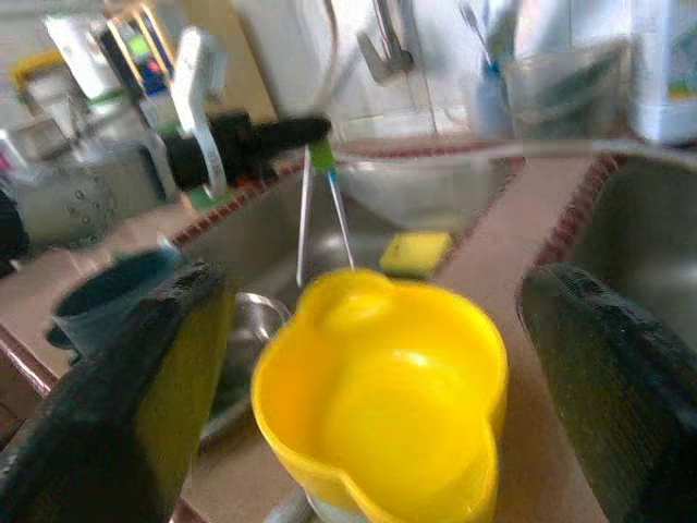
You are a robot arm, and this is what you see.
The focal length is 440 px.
Prompt: please estimate depth for the spot at pixel column 582, row 313
Response: ~75mm

Prompt: What's the z-distance of the spot at pixel column 644, row 371 from the camera?
Response: ~62mm

Prompt: In three-dimensional space, how far apart are the spot at pixel column 582, row 313 and the spot at pixel column 102, row 33?
Response: ~914mm

Prompt: Can you tell me whether the spot at pixel column 416, row 429 or the spot at pixel column 138, row 53 is closer to the camera?
Response: the spot at pixel column 416, row 429

